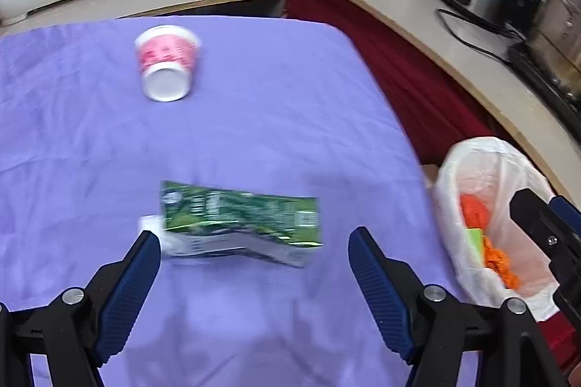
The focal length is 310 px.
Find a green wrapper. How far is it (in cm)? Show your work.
Location: (241, 222)
Edges: (160, 218), (320, 231)
Apparent span = sqrt((320 - 160)^2 + (231 - 218)^2) = 161 px
Actual span: about 11.6 cm
Distance from the camera = focal length * actual span / apparent span = 310 * 11.6 / 161 = 22.3 cm
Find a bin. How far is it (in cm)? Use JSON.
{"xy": [478, 174], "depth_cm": 38.3}
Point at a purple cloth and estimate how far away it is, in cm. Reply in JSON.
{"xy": [50, 174], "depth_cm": 26.7}
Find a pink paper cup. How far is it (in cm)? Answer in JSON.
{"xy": [168, 62], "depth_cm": 32.2}
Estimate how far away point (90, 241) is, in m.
0.233
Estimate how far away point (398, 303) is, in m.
0.070
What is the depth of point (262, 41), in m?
0.458
